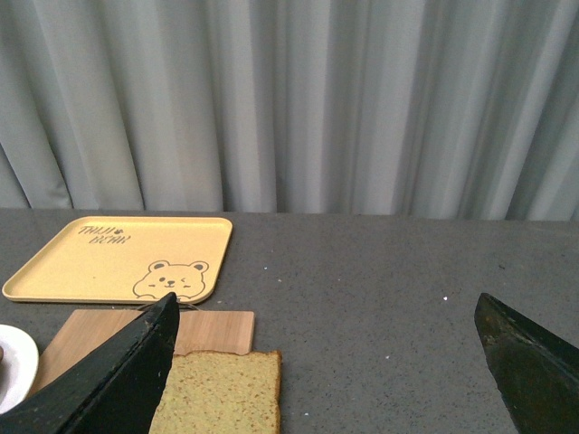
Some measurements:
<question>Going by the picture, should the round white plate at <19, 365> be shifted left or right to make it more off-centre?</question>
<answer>Left</answer>
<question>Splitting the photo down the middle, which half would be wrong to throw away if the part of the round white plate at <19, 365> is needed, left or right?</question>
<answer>Left</answer>
